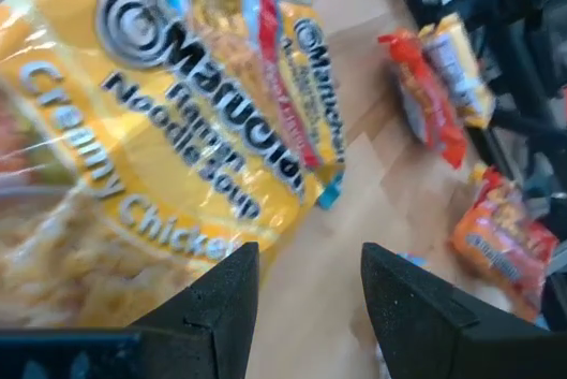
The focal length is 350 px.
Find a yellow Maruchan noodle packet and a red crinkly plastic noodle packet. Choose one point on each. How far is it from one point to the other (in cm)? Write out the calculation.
Yellow Maruchan noodle packet: at (444, 38), depth: about 34.8 cm
Red crinkly plastic noodle packet: at (437, 128), depth: about 33.0 cm
Difference across the image: about 9.6 cm
Depth difference = 34.8 - 33.0 = 1.8 cm
Distance = sqrt(difference across the image^2 + depth difference^2) = sqrt(9.6^2 + 1.8^2) = 9.8 cm
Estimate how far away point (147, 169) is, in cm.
10.7
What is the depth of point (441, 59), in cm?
36.2
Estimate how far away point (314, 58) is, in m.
0.22
